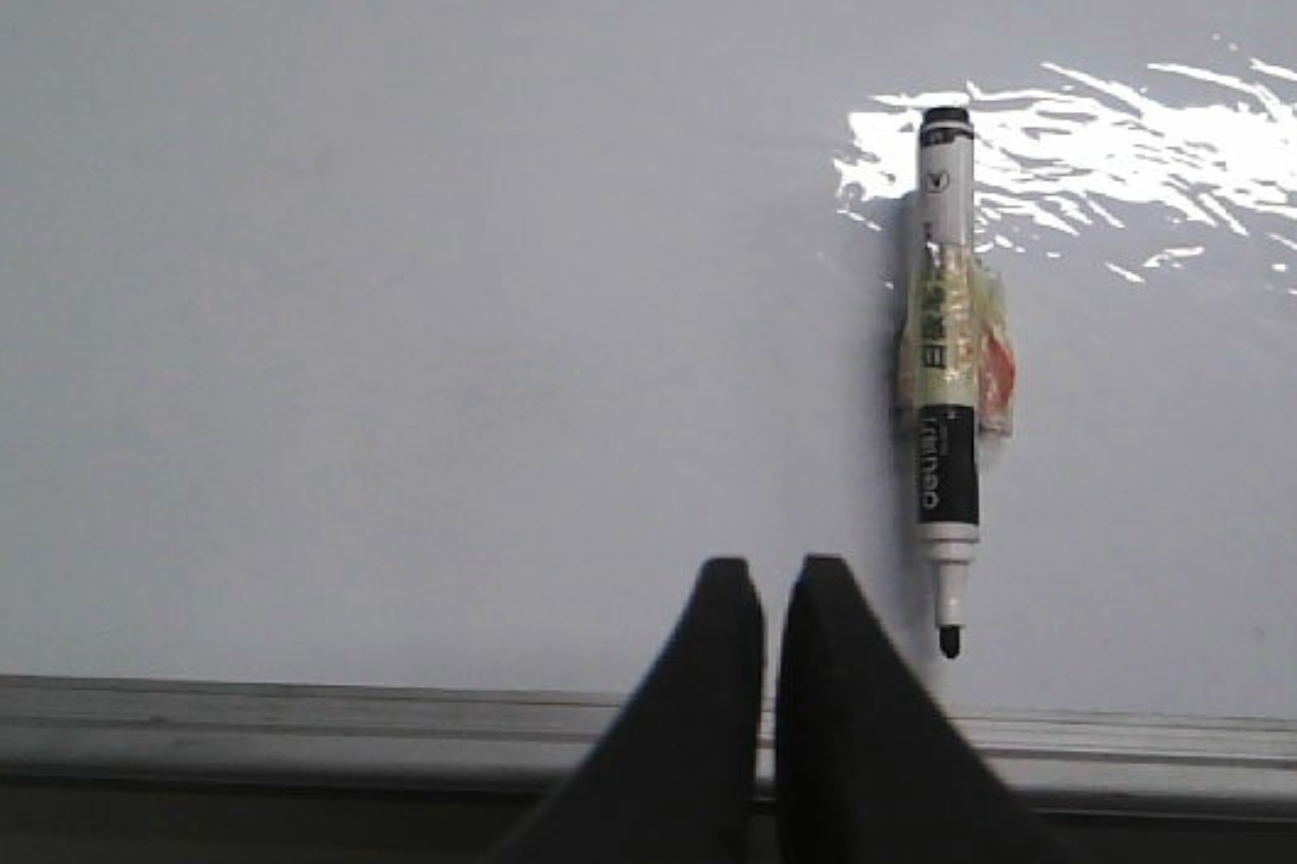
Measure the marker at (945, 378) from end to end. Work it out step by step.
True span ≈ 13.5 cm
Edge pixels: (945, 108), (945, 654)
Span in pixels = 654 - 108 = 546 px
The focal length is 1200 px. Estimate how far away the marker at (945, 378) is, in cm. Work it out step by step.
Depth = focal length × true span / span in pixels = 1200 × 13.5 / 546 = 29.7 cm
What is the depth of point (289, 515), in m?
0.30
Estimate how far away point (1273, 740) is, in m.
0.28
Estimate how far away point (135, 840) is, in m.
0.27
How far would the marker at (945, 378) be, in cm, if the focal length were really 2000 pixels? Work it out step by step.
Depth = focal length × true span / span in pixels = 2000 × 13.5 / 546 = 49.5 cm
